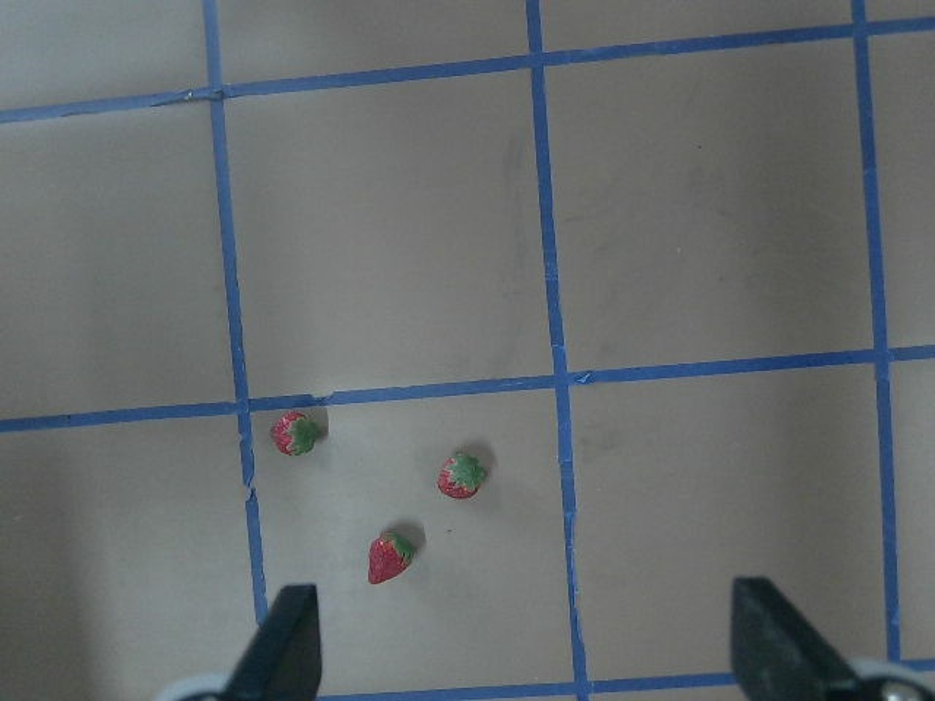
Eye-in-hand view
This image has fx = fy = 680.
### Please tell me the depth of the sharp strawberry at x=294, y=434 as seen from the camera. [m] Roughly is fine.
0.50 meters

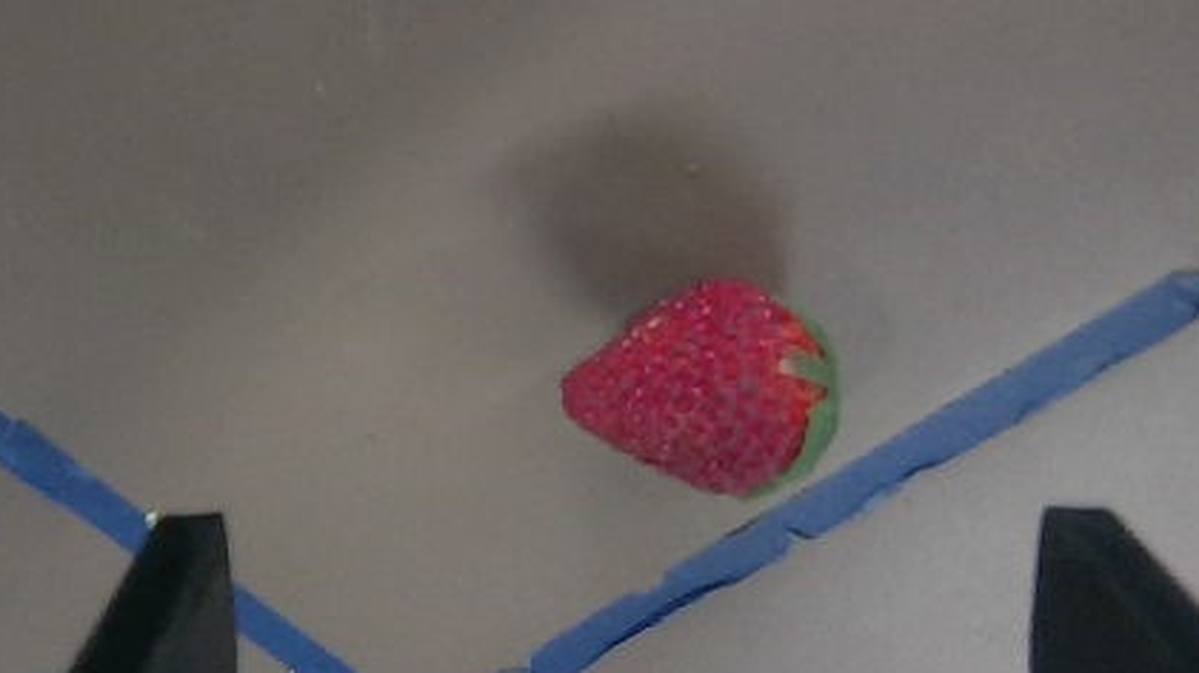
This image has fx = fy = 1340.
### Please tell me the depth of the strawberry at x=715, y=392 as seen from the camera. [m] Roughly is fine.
0.18 meters

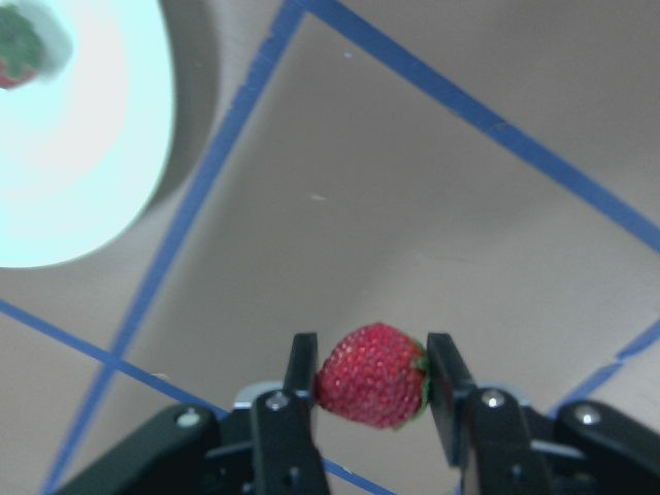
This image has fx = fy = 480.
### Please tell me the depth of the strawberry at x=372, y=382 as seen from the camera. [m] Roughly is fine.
0.14 meters

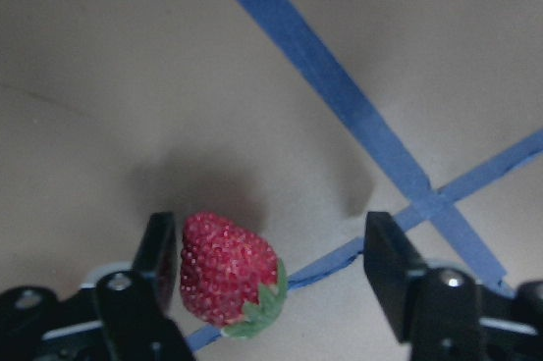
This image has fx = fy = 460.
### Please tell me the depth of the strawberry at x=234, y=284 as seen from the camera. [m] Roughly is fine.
0.13 meters

